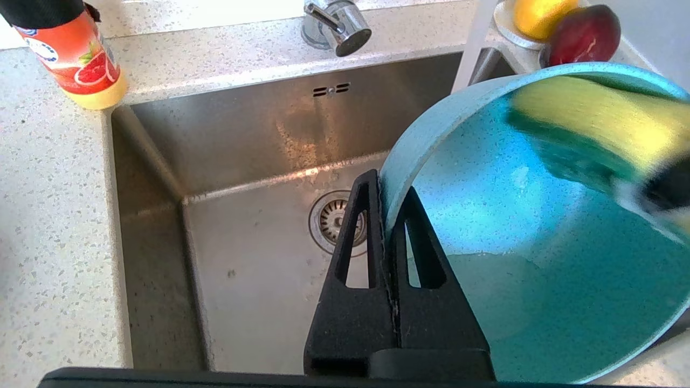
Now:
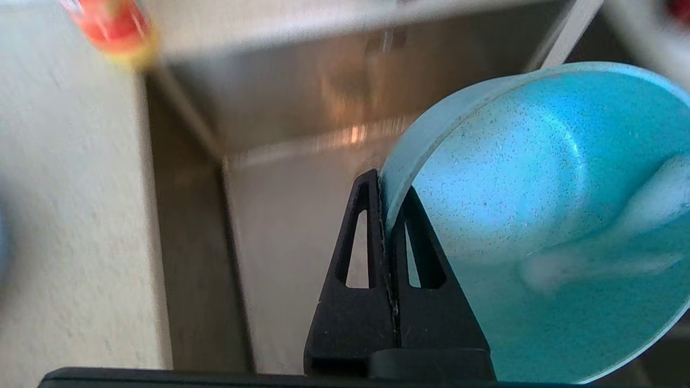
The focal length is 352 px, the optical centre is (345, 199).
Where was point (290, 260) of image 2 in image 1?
[250, 289]
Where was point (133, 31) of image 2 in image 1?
[102, 75]
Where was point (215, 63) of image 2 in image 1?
[178, 105]
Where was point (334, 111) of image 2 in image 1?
[288, 149]
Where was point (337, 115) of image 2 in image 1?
[291, 152]
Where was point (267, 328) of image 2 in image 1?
[227, 358]
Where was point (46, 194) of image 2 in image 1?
[7, 222]
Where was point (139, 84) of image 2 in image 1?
[105, 123]
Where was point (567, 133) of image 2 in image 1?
hidden
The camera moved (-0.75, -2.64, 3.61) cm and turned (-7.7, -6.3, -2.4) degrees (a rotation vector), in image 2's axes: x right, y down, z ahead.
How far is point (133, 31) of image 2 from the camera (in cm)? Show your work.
Match in image 1: (102, 75)
Lens distortion: small
With the camera's turn undone = (102, 75) rotated by (7.7, 6.3, 2.4) degrees = (149, 20)
Parallax in x = 149 - 133 = 16 px
Pixels from centre = 149 - 345 = -196 px
Depth = (focal length × move right - pixels from centre × move ahead) / parallax = (352 × (-0.75) - (-196) × 3.61) / 16 = (-264 - (-707.56)) / 16 = 443.56 / 16 = 27.7 cm
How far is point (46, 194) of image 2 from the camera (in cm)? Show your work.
Match in image 1: (7, 222)
Lens distortion: small
With the camera's turn undone = (7, 222) rotated by (7.7, 6.3, 2.4) degrees = (74, 162)
Parallax in y = 162 - 194 = -32 px
Pixels from centre = 162 - 199 = -37 px
Depth = (focal length × move down - pixels from centre × move ahead) / parallax = (352 × (-2.64) - (-37) × 3.61) / (-32) = (-929.28 - (-133.57)) / (-32) = -795.71 / (-32) = 24.9 cm
